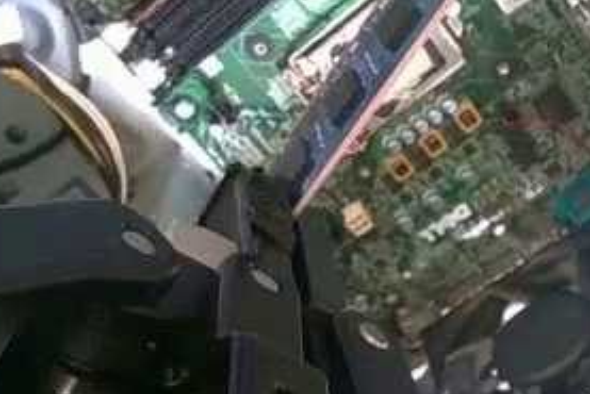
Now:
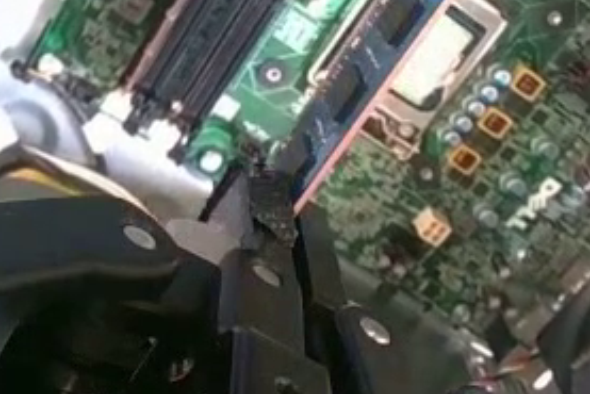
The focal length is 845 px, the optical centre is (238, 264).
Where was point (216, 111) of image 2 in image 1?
[201, 66]
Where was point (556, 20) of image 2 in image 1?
[504, 71]
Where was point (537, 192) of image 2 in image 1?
[451, 213]
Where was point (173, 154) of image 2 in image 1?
[154, 93]
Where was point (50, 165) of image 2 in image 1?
[39, 72]
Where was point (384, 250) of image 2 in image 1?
hidden
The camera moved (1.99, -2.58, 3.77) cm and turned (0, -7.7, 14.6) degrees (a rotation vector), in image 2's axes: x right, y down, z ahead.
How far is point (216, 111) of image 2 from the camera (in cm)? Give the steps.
In image 1: (201, 66)
Lens distortion: small
Without the rotation = (201, 66) rotated by (0, 7.7, -14.6) degrees = (265, 67)
Parallax in x = 265 - 216 = 49 px
Pixels from centre = 265 - 238 = 27 px
Depth = (focal length * move right - pixels from centre * move ahead) / parallax = (845 * 1.99 - 27 * 3.77) / 49 = (1681.55 - 101.79) / 49 = 1579.76 / 49 = 32.2 cm
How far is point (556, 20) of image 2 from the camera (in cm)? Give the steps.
In image 1: (504, 71)
Lens distortion: small
Without the rotation = (504, 71) rotated by (0, 7.7, -14.6) degrees = (572, -17)
Parallax in y = -17 - 20 = -37 px
Pixels from centre = -17 - 264 = -281 px
Depth = (focal length * move down - pixels from centre * move ahead) / parallax = (845 * (-2.58) - (-281) * 3.77) / (-37) = (-2180.1 - (-1059.37)) / (-37) = -1120.73 / (-37) = 30.3 cm
